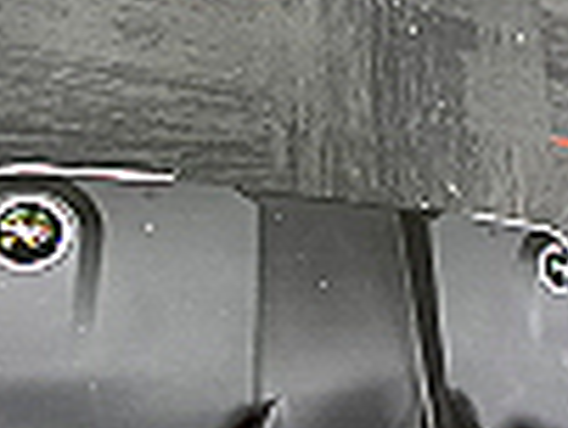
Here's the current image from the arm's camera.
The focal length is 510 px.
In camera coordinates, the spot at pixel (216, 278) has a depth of 437 mm.
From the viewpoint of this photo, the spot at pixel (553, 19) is 1071 mm away.
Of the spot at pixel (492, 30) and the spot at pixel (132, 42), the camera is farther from the spot at pixel (492, 30).
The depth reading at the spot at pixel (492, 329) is 526 mm.
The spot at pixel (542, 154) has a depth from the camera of 986 mm.
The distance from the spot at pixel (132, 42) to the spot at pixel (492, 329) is 602 mm.
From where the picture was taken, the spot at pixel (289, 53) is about 818 mm away.
